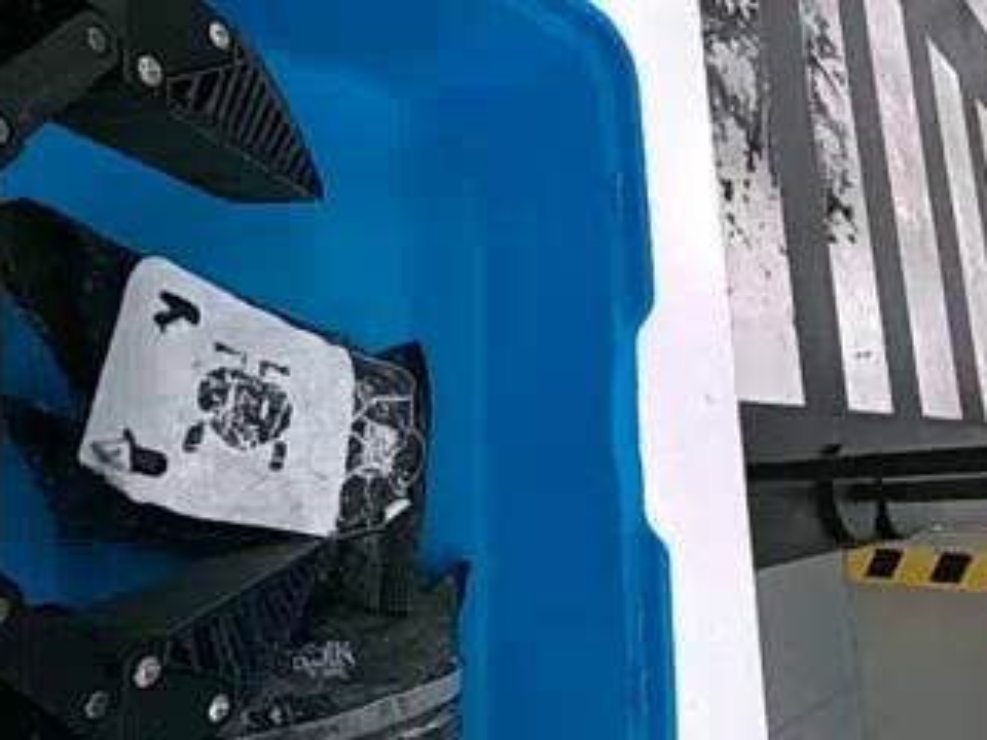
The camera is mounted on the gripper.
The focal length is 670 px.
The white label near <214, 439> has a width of 0.061 m.
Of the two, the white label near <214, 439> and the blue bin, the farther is the blue bin.
